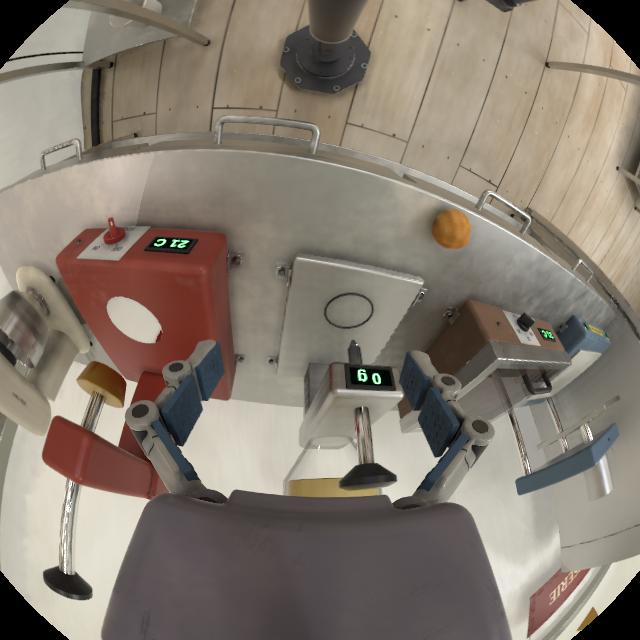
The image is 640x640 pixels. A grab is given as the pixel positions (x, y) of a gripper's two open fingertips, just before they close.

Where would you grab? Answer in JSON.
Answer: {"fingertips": [[430, 244], [468, 208]]}

